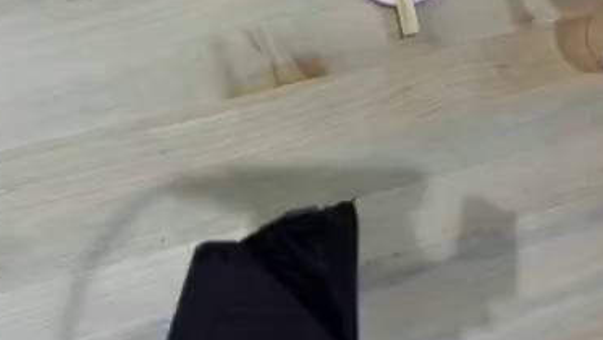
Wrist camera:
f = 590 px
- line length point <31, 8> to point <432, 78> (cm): 28.3
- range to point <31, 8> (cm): 42.1
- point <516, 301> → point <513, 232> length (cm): 5.1
